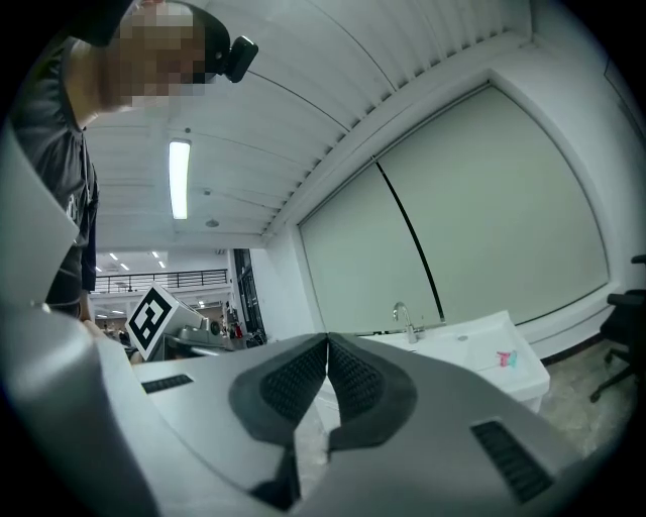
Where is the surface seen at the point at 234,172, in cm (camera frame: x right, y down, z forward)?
(-119.5, -116.1, 164.7)

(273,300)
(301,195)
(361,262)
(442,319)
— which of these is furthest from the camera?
(273,300)

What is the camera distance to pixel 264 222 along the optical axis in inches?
119.44

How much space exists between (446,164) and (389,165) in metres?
0.648

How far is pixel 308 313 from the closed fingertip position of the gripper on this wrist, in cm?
254.6

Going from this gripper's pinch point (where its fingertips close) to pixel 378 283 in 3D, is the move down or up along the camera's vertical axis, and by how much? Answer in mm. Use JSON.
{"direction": "down", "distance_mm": 218}

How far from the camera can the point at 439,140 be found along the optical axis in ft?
3.645

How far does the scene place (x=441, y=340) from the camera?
0.639 meters

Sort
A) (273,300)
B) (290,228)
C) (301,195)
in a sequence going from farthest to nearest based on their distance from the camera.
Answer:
(273,300), (290,228), (301,195)

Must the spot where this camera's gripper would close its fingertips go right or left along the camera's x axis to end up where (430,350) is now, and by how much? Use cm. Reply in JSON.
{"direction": "right", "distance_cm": 55.1}

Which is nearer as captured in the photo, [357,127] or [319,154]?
[357,127]

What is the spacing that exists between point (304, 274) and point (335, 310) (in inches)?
32.48

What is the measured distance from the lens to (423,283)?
1406 mm

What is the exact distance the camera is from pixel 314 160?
1889 mm

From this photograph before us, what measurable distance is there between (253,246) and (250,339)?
87.21 inches

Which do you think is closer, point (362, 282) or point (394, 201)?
point (394, 201)

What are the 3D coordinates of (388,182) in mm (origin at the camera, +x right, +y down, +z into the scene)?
(723, -923, 1594)

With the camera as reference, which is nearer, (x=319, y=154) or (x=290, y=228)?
(x=319, y=154)

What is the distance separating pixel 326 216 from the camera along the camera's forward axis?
7.644ft

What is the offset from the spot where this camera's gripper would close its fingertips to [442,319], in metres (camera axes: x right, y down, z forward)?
(1.183, 0.540, 1.158)

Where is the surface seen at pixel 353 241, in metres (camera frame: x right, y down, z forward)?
(0.367, -0.256, 2.000)

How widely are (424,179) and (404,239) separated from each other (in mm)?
681

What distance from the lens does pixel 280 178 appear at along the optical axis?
203.5 cm

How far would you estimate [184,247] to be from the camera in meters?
2.362

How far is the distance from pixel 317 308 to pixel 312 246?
3.513ft

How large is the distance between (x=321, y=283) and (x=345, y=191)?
4.858ft

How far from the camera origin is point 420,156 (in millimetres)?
1286
